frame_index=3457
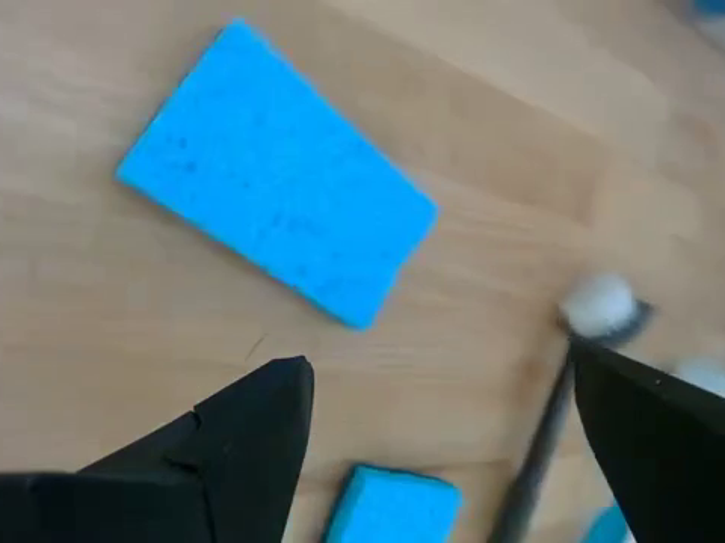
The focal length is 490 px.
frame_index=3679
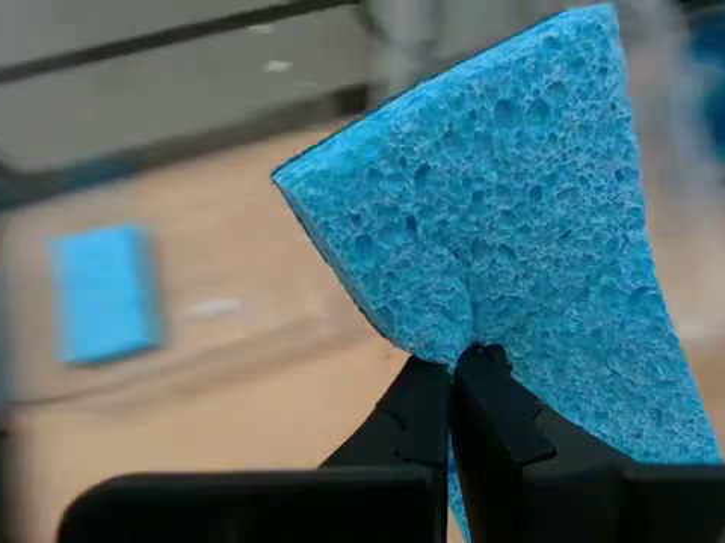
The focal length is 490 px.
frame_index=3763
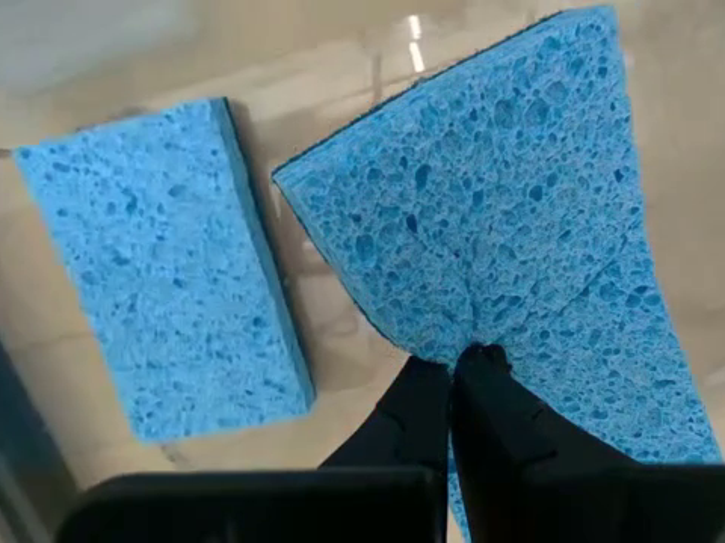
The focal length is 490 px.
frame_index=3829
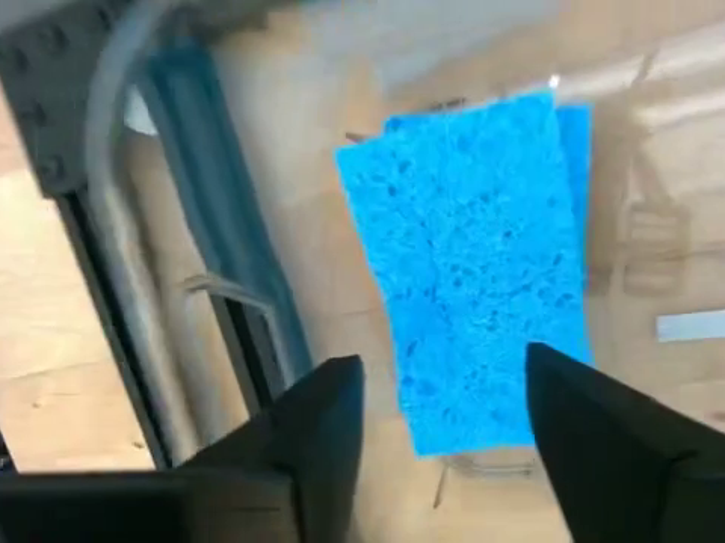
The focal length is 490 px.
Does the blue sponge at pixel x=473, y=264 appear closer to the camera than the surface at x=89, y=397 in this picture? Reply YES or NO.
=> YES
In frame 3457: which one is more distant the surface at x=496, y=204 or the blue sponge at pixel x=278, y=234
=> The surface at x=496, y=204 is further away.
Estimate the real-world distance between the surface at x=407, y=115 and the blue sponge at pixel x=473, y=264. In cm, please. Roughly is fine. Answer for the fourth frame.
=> ~6 centimetres
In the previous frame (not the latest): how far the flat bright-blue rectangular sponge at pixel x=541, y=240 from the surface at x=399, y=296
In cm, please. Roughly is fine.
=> Just about 3 centimetres.
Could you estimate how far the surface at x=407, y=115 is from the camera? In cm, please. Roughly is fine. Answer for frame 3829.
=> It's 17 centimetres away.
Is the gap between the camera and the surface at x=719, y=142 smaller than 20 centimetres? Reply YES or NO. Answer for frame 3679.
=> NO
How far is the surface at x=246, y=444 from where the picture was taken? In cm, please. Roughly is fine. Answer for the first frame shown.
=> 7 centimetres or so.
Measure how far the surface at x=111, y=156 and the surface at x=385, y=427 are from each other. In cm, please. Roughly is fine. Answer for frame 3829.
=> Around 15 centimetres.
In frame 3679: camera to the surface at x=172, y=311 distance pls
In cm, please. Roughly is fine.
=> Approximately 39 centimetres.
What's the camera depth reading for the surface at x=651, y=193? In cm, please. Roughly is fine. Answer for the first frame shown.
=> The depth is 29 centimetres.
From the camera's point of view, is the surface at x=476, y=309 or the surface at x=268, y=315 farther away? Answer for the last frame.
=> The surface at x=268, y=315, I'd say.
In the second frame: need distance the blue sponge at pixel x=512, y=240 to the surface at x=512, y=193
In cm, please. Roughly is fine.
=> I get 1 centimetre.
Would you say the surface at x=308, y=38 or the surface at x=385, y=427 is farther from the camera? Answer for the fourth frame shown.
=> The surface at x=385, y=427 is farther.
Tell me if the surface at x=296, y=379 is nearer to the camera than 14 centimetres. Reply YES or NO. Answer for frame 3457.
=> YES
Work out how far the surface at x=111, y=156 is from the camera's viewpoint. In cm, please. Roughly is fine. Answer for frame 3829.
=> About 19 centimetres.
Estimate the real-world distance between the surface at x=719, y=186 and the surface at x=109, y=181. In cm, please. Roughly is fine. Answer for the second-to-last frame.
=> Around 19 centimetres.
